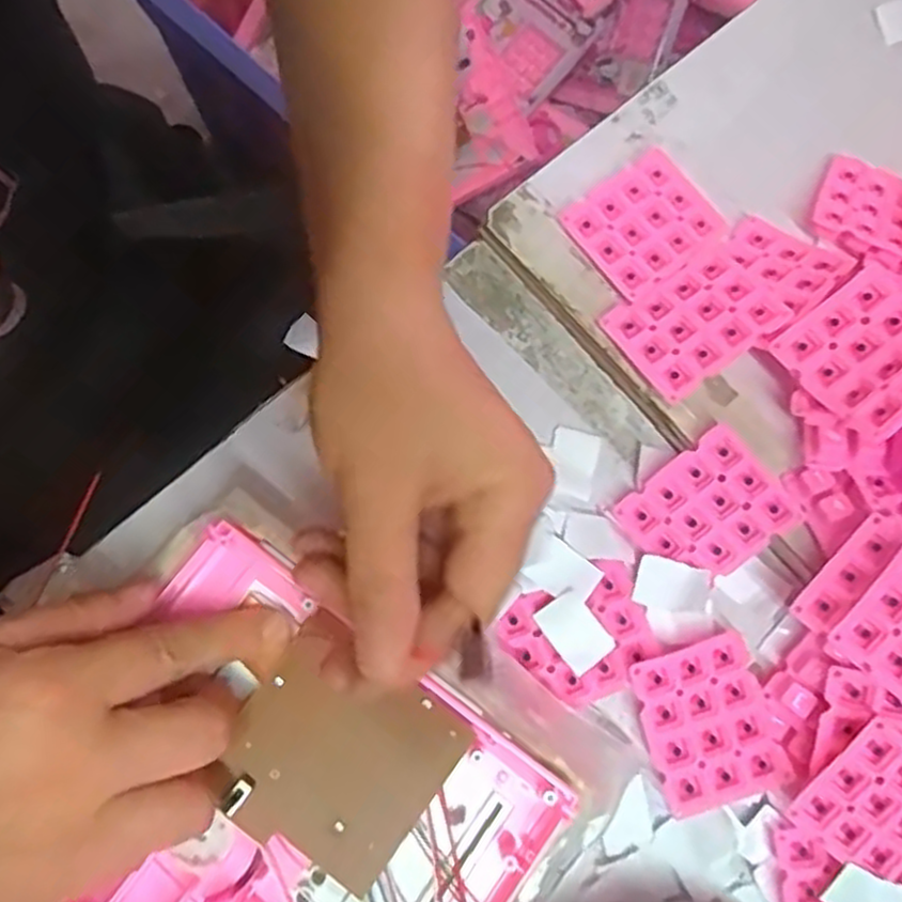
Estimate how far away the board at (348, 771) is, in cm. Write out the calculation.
Edges: (420, 685), (297, 849)
Physical span ≈ 7.2 cm
Span in the image = √((420 − 297)² + (849 − 685)²) = 205 px
Focal length ≈ 790 px
Depth = focal length × physical span ÷ span in the image = 790 × 7.2 ÷ 205 = 27.7 cm
